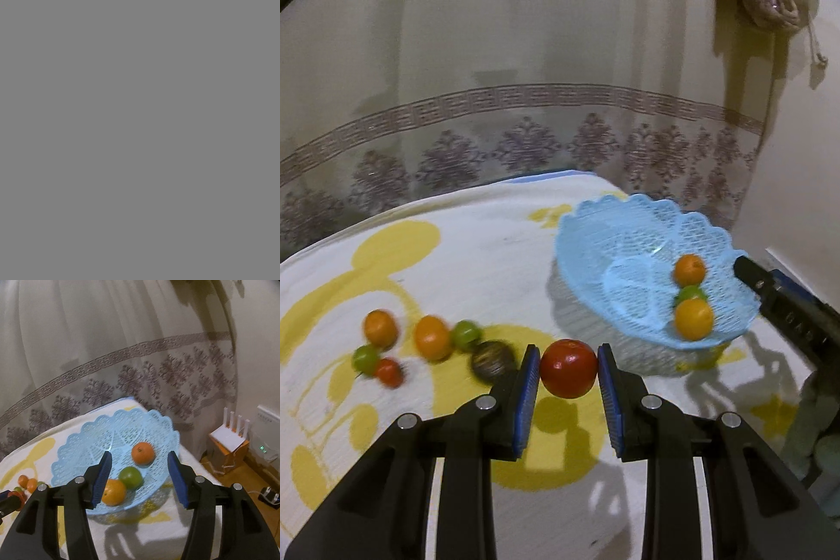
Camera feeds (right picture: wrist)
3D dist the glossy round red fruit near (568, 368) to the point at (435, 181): 48.0 cm
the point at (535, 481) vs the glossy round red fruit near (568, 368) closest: the glossy round red fruit near (568, 368)
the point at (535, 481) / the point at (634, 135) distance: 56.0 cm
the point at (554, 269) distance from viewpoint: 29.4 cm
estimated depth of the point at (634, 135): 46.0 cm
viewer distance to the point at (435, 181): 45.2 cm
